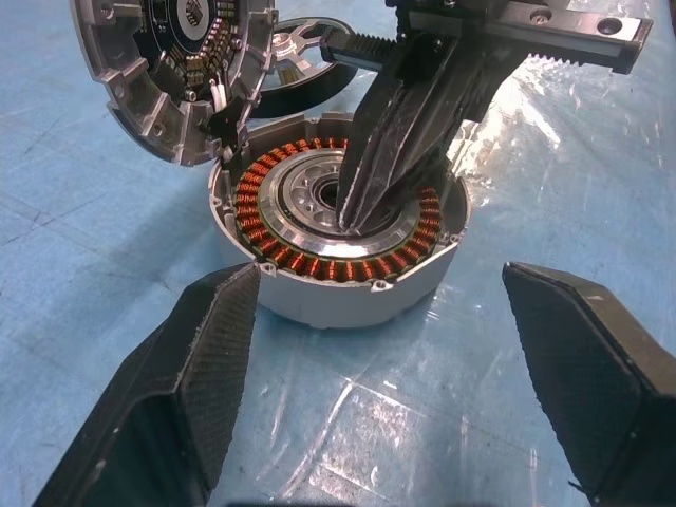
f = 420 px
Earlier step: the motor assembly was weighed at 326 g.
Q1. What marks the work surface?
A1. Scratches and creases

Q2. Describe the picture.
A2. An opened motor with a ring of copper coils sits on a shiny work surface, with a black gripper reaching into it and two dark gripper fingers in the foreground.

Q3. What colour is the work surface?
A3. Blue

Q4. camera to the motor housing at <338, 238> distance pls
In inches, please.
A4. about 5.4 inches

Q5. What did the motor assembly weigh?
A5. 326 g

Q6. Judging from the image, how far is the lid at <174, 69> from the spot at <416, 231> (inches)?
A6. about 3.5 inches

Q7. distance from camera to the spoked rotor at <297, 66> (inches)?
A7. about 8.6 inches

